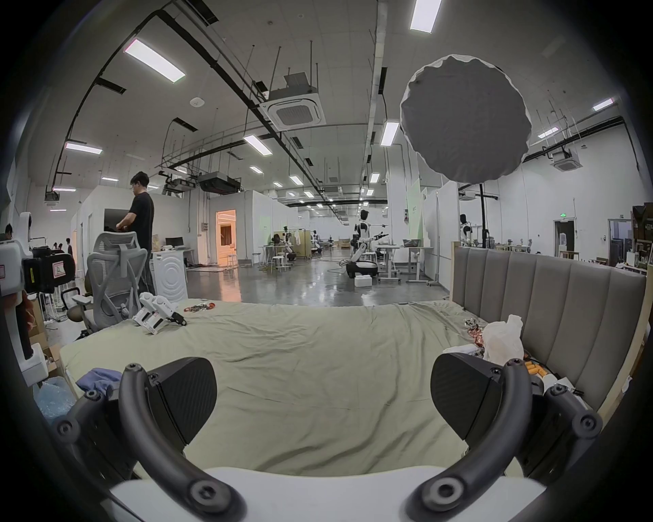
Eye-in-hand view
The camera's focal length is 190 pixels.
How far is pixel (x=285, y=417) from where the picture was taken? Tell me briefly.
Pixel (x=285, y=417) sits 35.4 centimetres from the camera.

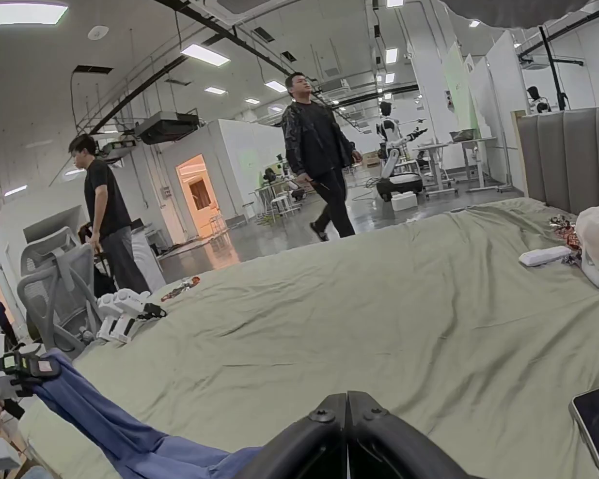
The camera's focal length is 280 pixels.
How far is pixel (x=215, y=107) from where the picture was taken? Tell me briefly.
Pixel (x=215, y=107) sits 745.9 centimetres from the camera.

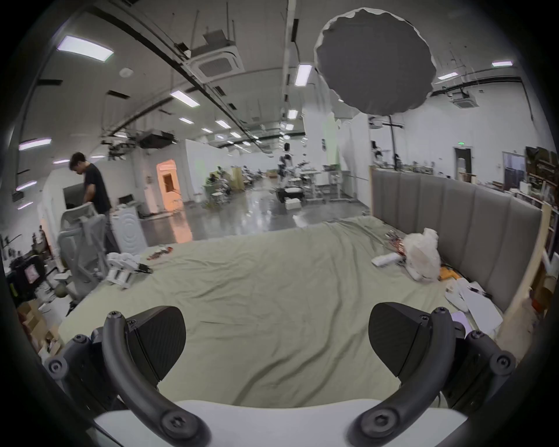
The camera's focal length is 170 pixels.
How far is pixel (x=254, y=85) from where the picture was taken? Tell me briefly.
Pixel (x=254, y=85) sits 544.9 centimetres from the camera.

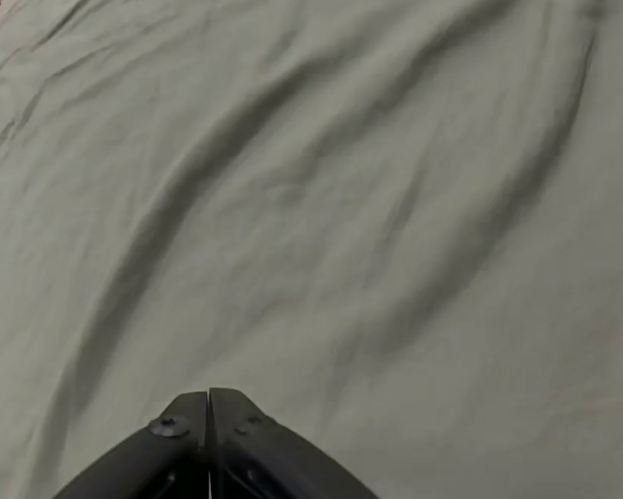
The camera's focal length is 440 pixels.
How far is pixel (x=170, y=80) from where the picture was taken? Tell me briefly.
Pixel (x=170, y=80) sits 24.1 centimetres from the camera.

